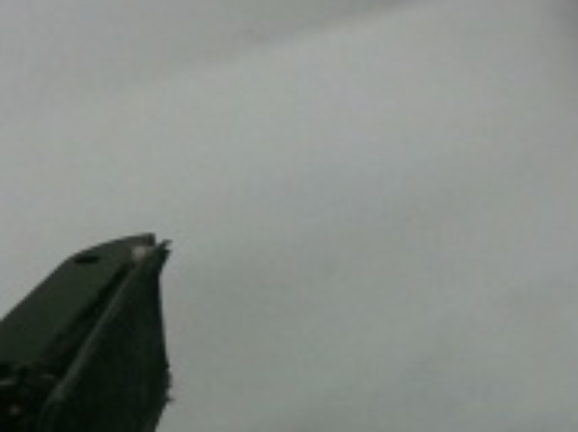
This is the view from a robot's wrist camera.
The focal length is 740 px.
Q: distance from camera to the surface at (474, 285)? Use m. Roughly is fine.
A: 0.14 m
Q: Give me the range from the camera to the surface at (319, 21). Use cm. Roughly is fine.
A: 20 cm
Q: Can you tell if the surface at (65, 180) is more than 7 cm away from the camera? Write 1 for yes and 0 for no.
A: 1
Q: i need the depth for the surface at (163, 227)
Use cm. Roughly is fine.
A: 15 cm
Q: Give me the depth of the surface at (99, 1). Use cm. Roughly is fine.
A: 20 cm
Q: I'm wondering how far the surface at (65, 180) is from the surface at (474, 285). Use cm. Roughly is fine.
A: 9 cm
